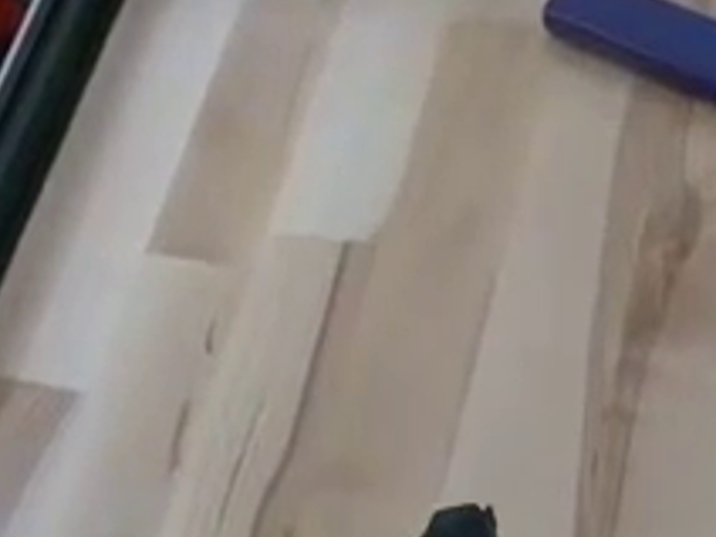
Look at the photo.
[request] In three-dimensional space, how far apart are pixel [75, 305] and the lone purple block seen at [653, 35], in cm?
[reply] Roughly 22.3 centimeters
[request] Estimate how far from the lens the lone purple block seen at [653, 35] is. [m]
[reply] Roughly 0.369 meters
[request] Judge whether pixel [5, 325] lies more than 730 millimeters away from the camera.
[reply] No
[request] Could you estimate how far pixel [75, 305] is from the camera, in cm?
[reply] Roughly 41.0 centimeters
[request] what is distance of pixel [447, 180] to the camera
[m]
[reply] Roughly 0.384 meters
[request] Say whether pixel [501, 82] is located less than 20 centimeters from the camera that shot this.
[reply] No
